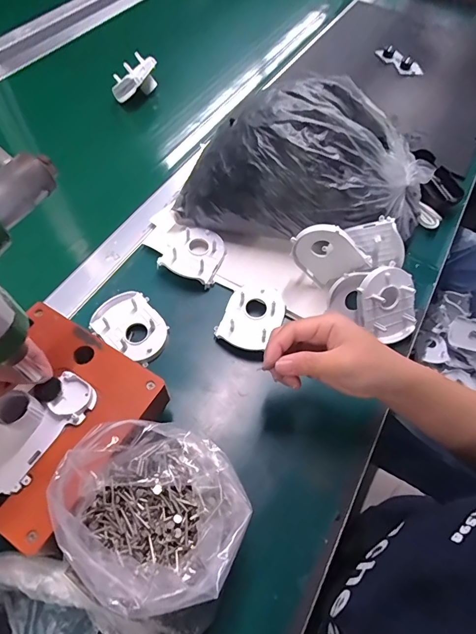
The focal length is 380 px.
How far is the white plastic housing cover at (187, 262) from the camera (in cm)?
46.9
